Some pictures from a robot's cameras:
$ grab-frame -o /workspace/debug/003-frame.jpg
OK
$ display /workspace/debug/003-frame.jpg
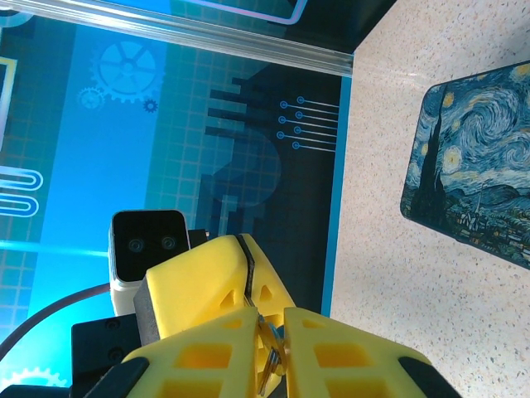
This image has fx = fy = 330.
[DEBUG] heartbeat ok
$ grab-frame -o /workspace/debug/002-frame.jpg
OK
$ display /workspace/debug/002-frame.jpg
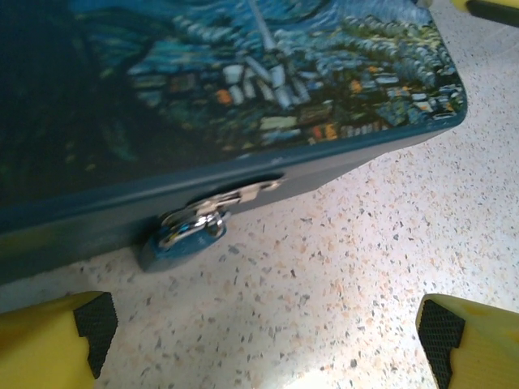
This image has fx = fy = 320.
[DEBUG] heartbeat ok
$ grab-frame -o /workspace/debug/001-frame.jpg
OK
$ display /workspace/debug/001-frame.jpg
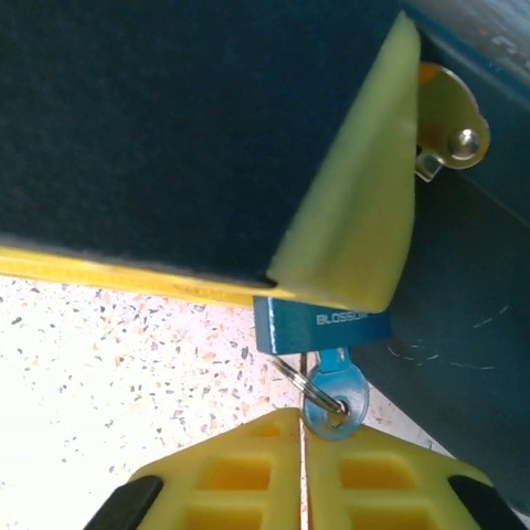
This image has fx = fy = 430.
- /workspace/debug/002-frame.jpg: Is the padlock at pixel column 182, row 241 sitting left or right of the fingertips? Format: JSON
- {"value": "left"}
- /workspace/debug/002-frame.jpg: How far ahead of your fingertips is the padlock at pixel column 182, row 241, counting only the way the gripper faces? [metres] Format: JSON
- {"value_m": 0.007}
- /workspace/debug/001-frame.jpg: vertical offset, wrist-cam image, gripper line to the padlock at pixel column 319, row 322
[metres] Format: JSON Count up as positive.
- {"up_m": 0.033}
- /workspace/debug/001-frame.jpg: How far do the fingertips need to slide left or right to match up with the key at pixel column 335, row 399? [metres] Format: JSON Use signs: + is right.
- {"right_m": 0.006}
